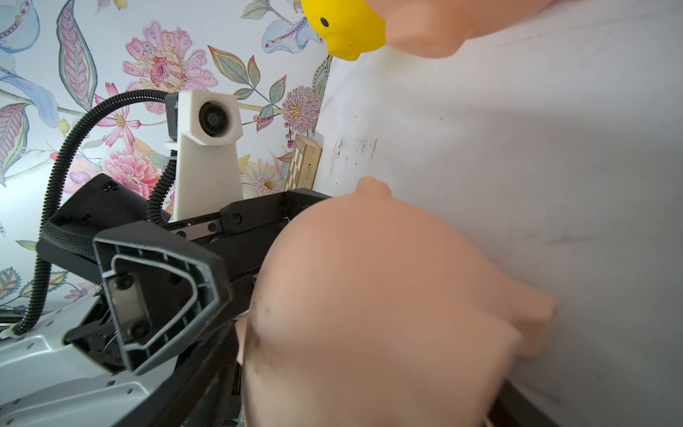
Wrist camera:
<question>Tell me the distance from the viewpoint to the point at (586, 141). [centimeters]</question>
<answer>About 8.2 cm from the camera.</answer>
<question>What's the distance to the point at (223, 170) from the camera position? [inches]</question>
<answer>The camera is 6.6 in from the point at (223, 170).</answer>
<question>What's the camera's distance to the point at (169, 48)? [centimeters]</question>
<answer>The depth is 43.7 cm.</answer>
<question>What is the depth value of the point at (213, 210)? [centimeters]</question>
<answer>Depth: 16.6 cm.</answer>
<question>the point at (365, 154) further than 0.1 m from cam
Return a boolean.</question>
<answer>True</answer>
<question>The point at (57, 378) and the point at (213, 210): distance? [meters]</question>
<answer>I'd say 0.193 m.</answer>
